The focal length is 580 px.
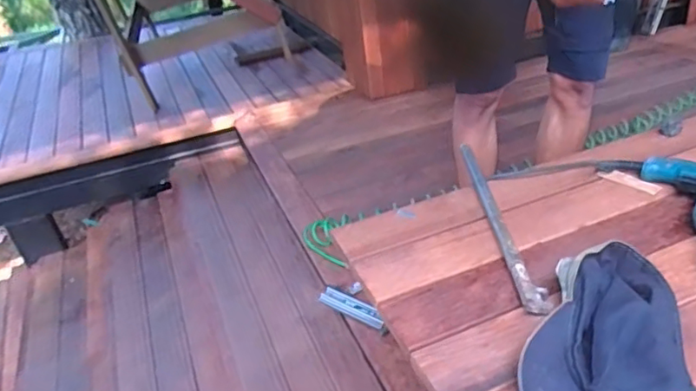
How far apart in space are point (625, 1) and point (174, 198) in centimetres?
183.0

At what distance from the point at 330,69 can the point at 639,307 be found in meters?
2.092

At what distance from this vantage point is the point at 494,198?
813mm

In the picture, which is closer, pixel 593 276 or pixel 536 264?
pixel 593 276

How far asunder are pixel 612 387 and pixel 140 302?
1.429 metres

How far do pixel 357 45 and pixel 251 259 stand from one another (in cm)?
90.6

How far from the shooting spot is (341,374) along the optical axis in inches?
48.88

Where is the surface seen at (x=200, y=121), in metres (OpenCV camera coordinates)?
(-0.505, -0.254, 2.135)

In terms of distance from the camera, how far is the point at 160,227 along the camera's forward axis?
1973 millimetres

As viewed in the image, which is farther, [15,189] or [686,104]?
[15,189]

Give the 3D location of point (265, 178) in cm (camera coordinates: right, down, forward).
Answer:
(-24.3, -5.0, 183.4)

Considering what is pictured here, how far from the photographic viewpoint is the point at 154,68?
2.540 metres

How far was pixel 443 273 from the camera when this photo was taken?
711 mm

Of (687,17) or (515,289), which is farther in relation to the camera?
(687,17)

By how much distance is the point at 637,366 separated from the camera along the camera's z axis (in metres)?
0.511

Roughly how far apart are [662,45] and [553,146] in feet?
4.671

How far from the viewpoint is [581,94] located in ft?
3.684

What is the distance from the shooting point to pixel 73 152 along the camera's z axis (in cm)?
203.5

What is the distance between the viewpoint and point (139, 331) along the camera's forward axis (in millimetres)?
1551

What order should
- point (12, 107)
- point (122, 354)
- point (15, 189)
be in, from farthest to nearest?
1. point (12, 107)
2. point (15, 189)
3. point (122, 354)

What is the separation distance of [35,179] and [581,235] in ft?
5.732

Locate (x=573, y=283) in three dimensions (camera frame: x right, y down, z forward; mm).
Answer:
(243, 95, 593)

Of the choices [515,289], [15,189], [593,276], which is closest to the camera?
[593,276]
